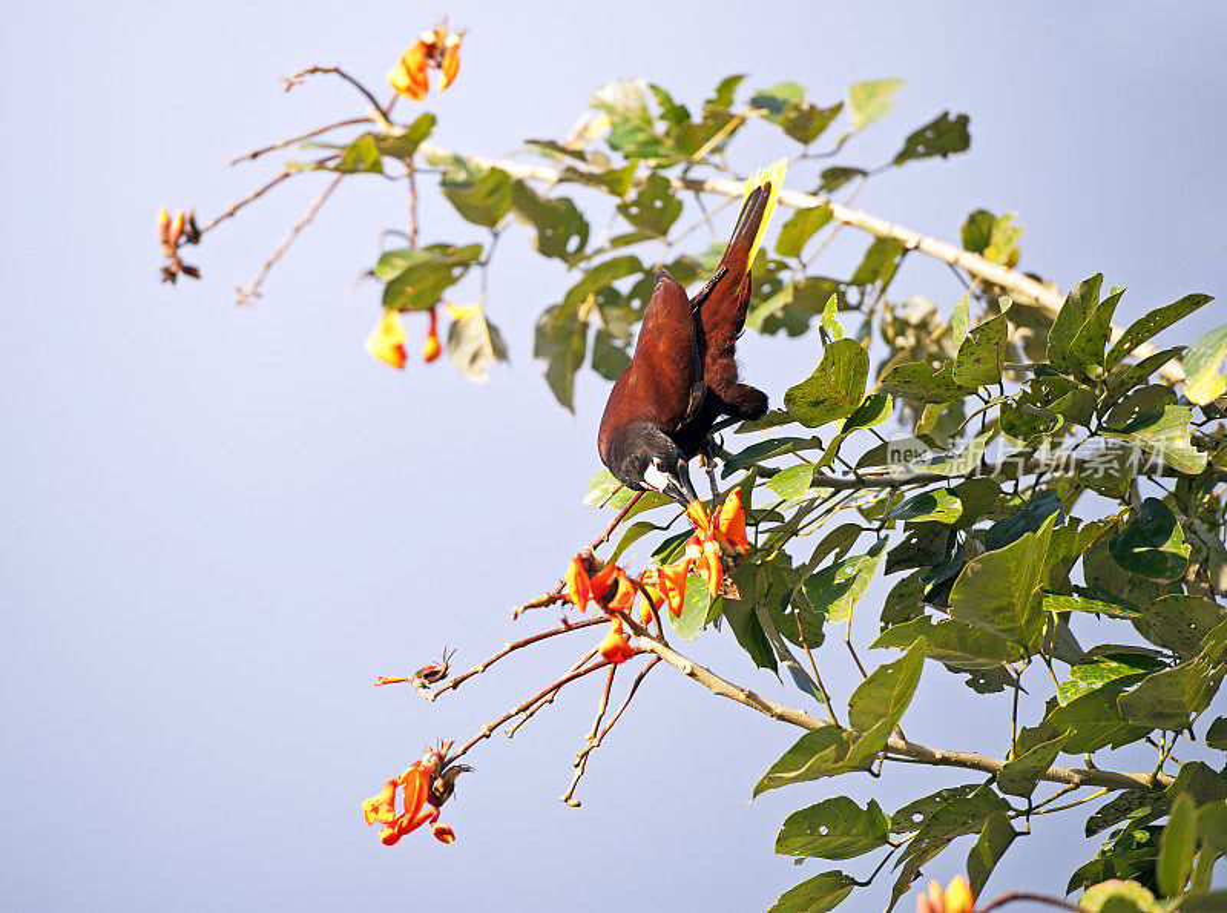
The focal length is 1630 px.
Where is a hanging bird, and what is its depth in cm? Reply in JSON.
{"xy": [686, 364], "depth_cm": 204.2}
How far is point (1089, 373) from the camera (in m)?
1.724
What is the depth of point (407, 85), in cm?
228.7
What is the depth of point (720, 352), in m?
2.102
